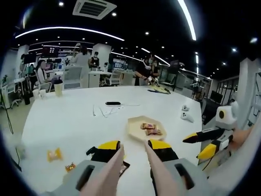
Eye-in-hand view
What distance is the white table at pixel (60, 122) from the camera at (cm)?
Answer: 32 centimetres
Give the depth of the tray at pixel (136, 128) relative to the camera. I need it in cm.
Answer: 43 centimetres
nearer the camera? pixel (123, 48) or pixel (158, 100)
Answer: pixel (158, 100)
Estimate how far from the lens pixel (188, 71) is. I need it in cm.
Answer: 453 centimetres
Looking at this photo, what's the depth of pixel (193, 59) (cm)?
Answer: 367 centimetres
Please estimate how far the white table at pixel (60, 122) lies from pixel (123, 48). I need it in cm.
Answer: 591 centimetres
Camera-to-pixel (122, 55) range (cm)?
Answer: 516 centimetres
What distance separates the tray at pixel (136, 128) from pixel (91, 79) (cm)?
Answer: 264 centimetres
